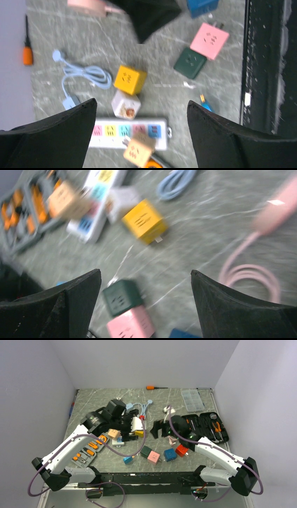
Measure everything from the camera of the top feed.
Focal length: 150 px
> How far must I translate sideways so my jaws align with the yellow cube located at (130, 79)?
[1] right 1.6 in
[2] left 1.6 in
2
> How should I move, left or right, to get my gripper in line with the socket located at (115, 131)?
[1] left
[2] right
1
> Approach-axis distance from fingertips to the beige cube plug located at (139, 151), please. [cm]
1.8 cm
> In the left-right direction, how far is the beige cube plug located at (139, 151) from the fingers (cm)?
Left 1.4 cm
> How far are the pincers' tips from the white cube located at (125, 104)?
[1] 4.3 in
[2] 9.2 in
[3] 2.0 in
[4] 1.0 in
2
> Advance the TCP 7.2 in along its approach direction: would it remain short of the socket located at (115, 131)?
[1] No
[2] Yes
1
